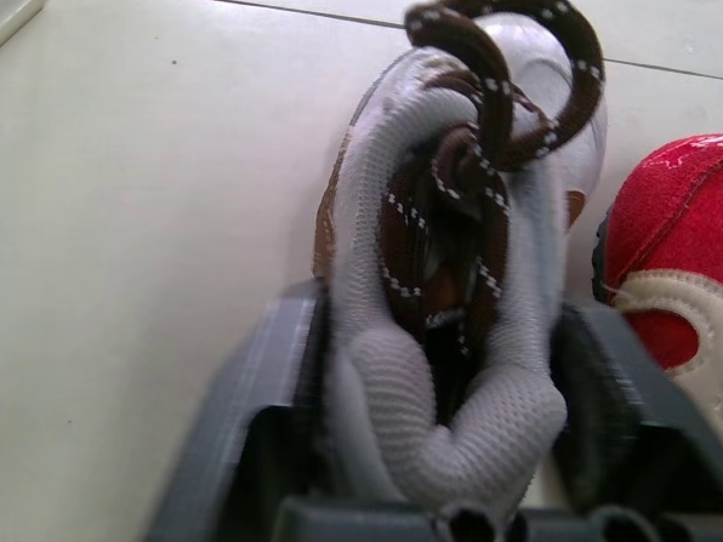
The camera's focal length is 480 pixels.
| sensor-to-spot at pixel (273,411) distance | 6.0 centimeters |
| the spot at pixel (191,124) z distance from camera | 15.4 centimeters |
| distance the spot at pixel (273,411) to the spot at pixel (191,124) | 12.2 centimeters |
| the spot at pixel (291,78) to the spot at pixel (719,353) dist | 15.2 centimeters |
